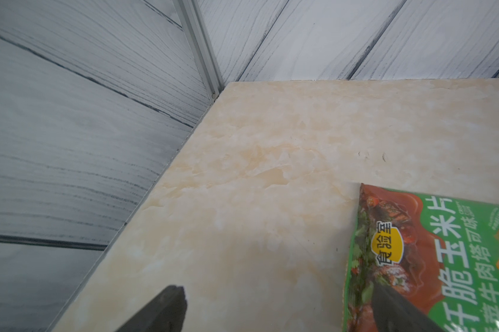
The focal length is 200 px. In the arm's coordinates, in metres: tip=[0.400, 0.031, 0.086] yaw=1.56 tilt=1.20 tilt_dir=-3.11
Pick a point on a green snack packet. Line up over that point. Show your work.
Green snack packet: at (443, 266)
Where the gripper would land: (281, 316)
Offset right in the image ~ 0.106 m
Offset up in the image ~ 0.017 m
Image right, in the arm's axes = (cos(yaw), sin(yaw)) = (cos(1.56), sin(1.56)) = (0.011, 1.000)
Image up, in the arm's axes = (-sin(yaw), cos(yaw)) = (-1.000, 0.011)
Move = offset right * image right + offset up * image up = 0.106 * (0.011, 1.000) + 0.017 * (-1.000, 0.011) = (-0.016, 0.106) m
New position = tip + move = (0.400, 0.031) + (-0.016, 0.106) = (0.384, 0.137) m
Distance to move = sqrt((-0.016)**2 + 0.106**2) = 0.107 m
Already lined up (within 0.02 m)? 0.107 >= 0.02, so no
